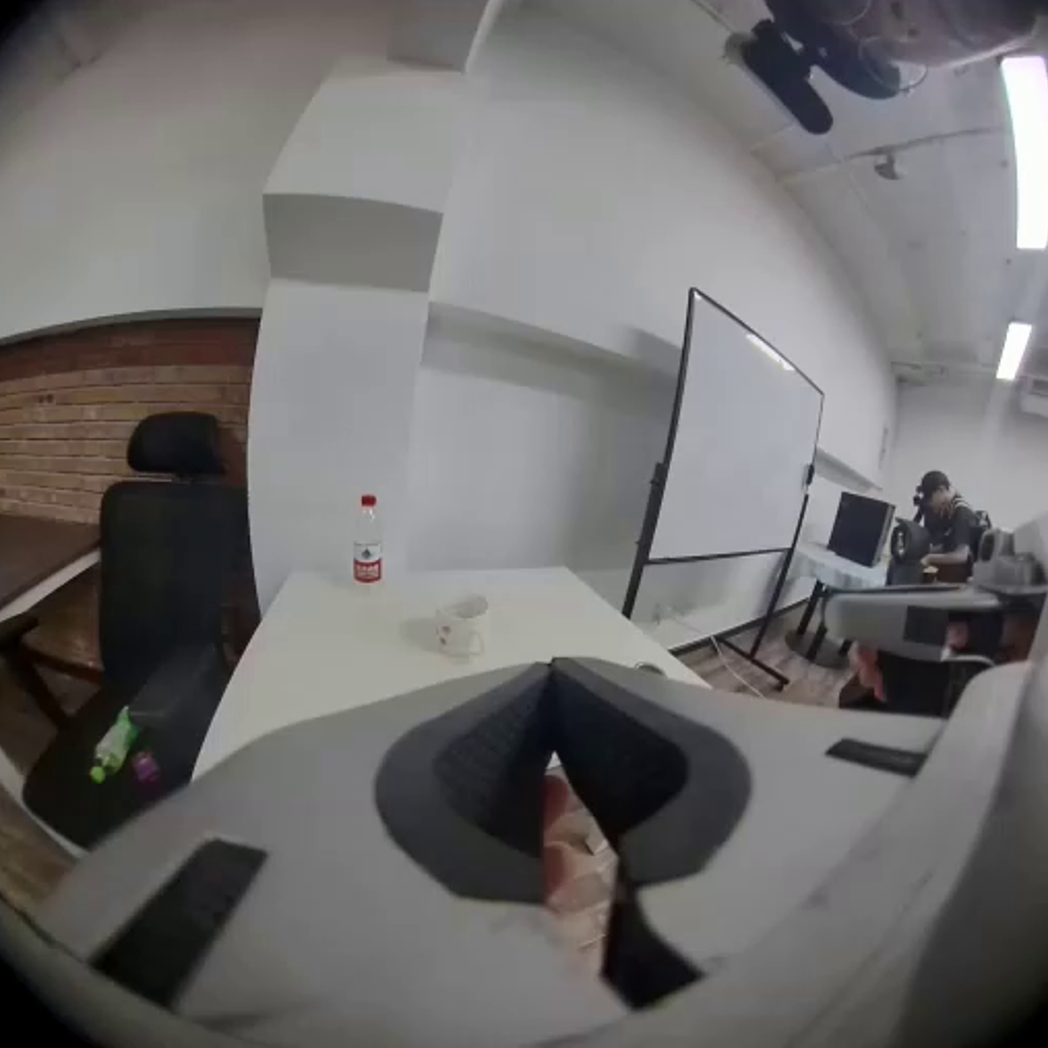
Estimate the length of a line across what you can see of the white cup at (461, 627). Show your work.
Real size ~ 10.6 cm
Endpoints: (461, 598), (461, 658)
Apparent size = 658 - 598 = 60 px
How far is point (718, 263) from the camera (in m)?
0.98
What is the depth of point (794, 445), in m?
1.22
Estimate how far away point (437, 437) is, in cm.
89.5
